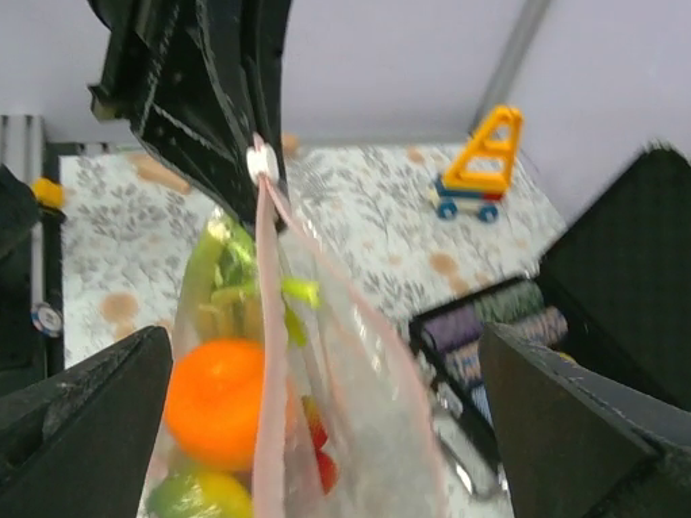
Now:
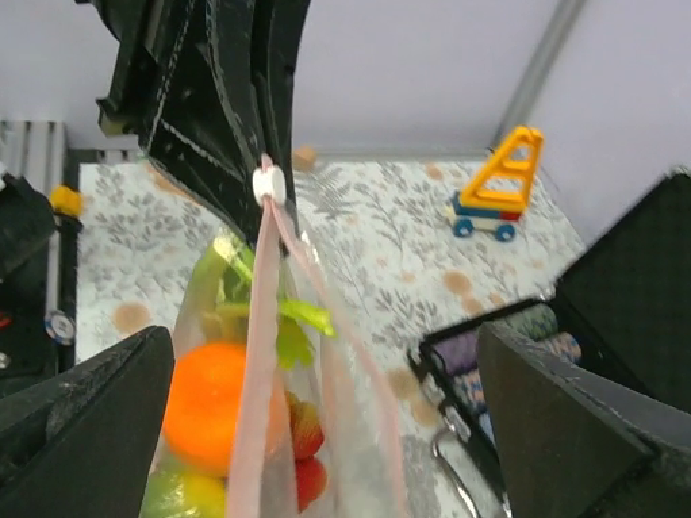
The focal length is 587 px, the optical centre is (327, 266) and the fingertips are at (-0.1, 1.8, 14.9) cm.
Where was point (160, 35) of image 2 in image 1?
[151, 20]
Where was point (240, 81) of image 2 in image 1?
[230, 65]
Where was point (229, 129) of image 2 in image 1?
[220, 111]
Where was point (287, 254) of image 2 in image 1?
[283, 232]
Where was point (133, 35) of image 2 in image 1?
[123, 21]
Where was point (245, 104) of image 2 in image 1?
[236, 87]
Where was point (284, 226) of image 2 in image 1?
[281, 203]
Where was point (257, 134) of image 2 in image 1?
[248, 116]
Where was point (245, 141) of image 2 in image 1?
[236, 122]
